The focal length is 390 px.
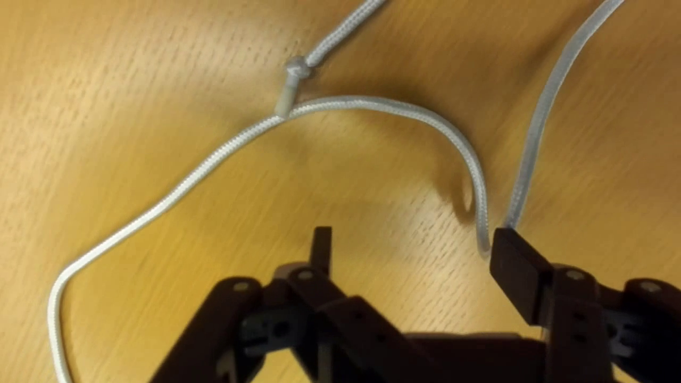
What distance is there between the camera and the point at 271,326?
11.2 cm

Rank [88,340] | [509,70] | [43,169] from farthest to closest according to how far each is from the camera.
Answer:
1. [88,340]
2. [43,169]
3. [509,70]

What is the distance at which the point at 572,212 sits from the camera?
0.210 m

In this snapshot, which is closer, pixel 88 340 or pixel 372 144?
pixel 372 144

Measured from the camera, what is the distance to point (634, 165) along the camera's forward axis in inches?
7.92

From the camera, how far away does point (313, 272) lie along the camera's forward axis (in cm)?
12.2

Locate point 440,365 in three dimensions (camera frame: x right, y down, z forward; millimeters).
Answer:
(21, 37, 84)

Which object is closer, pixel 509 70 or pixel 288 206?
pixel 509 70

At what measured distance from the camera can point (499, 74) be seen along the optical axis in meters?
0.192

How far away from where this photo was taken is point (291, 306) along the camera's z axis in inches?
4.45

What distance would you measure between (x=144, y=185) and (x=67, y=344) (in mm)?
125

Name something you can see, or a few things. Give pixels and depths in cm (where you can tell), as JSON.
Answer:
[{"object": "small knot", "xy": [298, 67], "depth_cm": 19.2}, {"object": "rope", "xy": [350, 102]}]

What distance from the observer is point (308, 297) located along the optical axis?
0.108 m

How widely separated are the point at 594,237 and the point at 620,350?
0.115 m

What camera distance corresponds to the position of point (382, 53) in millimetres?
193

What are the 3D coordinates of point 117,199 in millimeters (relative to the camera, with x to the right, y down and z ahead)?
(-127, 4, 221)

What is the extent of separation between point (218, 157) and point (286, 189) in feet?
0.130

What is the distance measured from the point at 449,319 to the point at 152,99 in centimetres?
20.7
